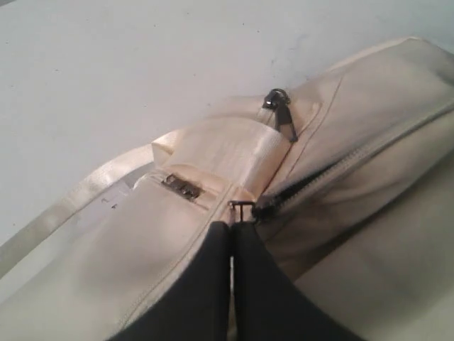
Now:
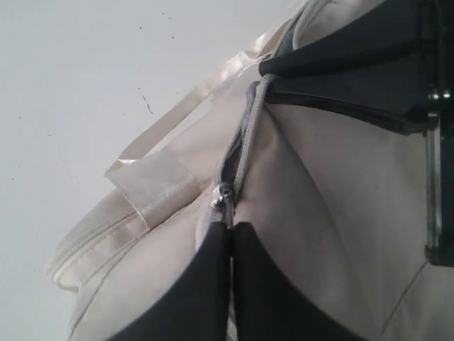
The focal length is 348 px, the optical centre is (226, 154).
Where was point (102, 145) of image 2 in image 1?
out of view
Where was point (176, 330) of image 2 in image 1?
on the gripper
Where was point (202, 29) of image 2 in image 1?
[51, 117]
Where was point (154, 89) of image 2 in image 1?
out of view
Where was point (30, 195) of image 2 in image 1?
out of view
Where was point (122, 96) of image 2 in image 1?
out of view
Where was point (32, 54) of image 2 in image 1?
out of view
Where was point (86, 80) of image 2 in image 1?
out of view
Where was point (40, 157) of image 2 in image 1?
out of view
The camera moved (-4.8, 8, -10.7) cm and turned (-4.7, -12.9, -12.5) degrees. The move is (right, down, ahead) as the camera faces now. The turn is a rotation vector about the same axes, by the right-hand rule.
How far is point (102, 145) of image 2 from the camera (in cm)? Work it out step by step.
Same point in image 1: out of view, so can't triangulate
Depth: about 43.6 cm
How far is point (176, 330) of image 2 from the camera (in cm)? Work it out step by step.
Same point in image 1: it moves with the camera, so can't triangulate
Depth: about 6.1 cm
